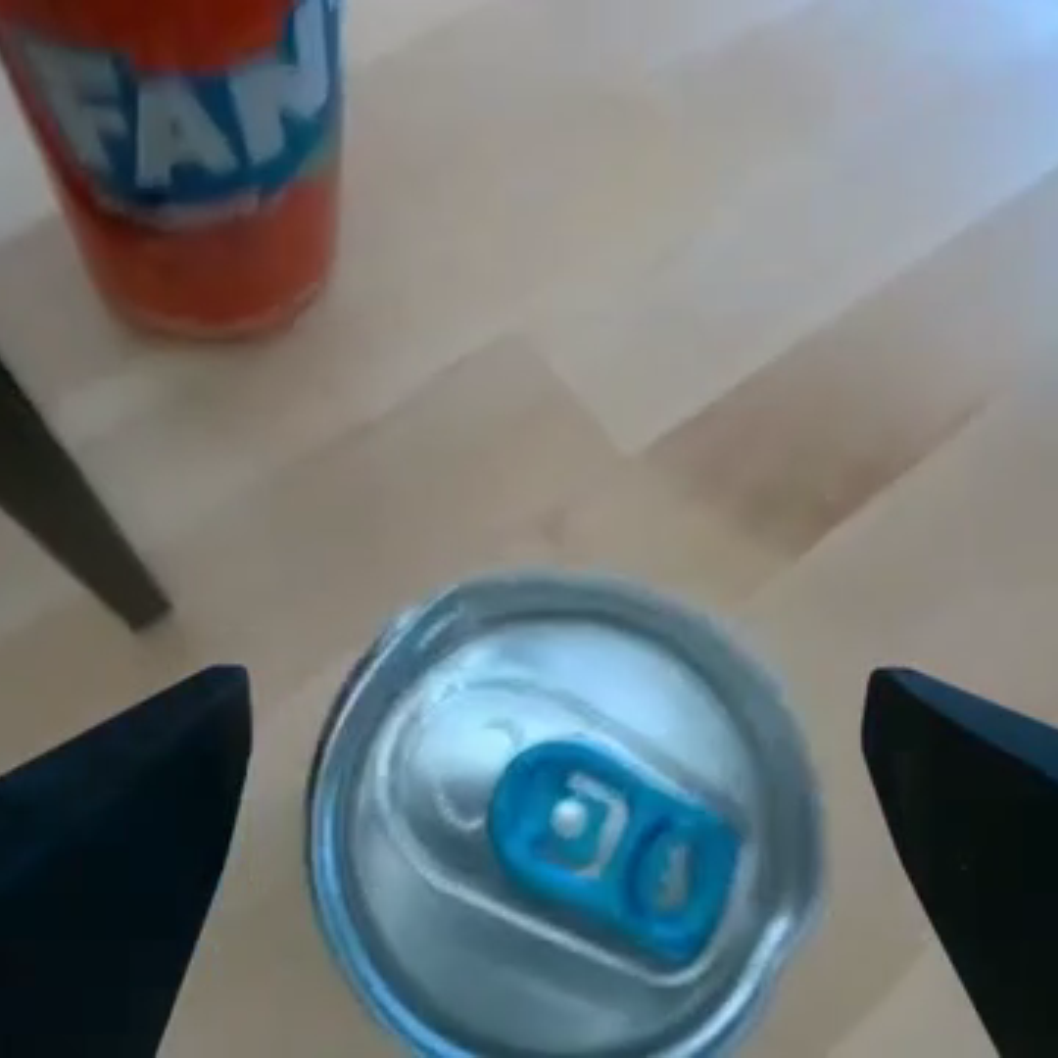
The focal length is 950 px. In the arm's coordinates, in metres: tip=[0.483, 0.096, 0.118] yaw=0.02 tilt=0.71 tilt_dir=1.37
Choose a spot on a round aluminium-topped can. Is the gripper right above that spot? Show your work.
Round aluminium-topped can: at (565, 833)
Going straight down, the gripper lands at: (555, 704)
Gap right in the picture ≈ -0.003 m
Gap up in the picture ≈ -0.015 m
Picture right, in the arm's axes = (cos(yaw), sin(yaw)) = (cos(0.02), sin(0.02)) = (1.000, 0.020)
Picture up, in the arm's axes = (-sin(yaw), cos(yaw)) = (-0.020, 1.000)
Move = gap right × picture right + gap up × picture up = -0.003 × (1.000, 0.020) + (-0.015) × (-0.020, 1.000) = (-0.003, -0.015) m
Goal = tip + move = (0.483, 0.096) + (-0.003, -0.015) = (0.480, 0.081) m
Length of the move = √((-0.003)² + (-0.015)²) = 0.015 m
Lined up (within 0.02 m)? 0.015 < 0.02, so yes
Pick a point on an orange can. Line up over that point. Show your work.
Orange can: at (180, 89)
Going straight down, the gripper lands at: (555, 704)
Gap right in the picture ≈ -0.054 m
Gap up in the picture ≈ 0.104 m
Picture right, in the arm's axes = (cos(yaw), sin(yaw)) = (cos(0.02), sin(0.02)) = (1.000, 0.020)
Picture up, in the arm's axes = (-sin(yaw), cos(yaw)) = (-0.020, 1.000)
Move = gap right × picture right + gap up × picture up = -0.054 × (1.000, 0.020) + 0.104 × (-0.020, 1.000) = (-0.056, 0.103) m
Goal = tip + move = (0.483, 0.096) + (-0.056, 0.103) = (0.427, 0.199) m
Length of the move = √((-0.056)² + 0.103²) = 0.117 m
Lined up before the move (within 0.02 m)? 0.117 ≥ 0.02, so no
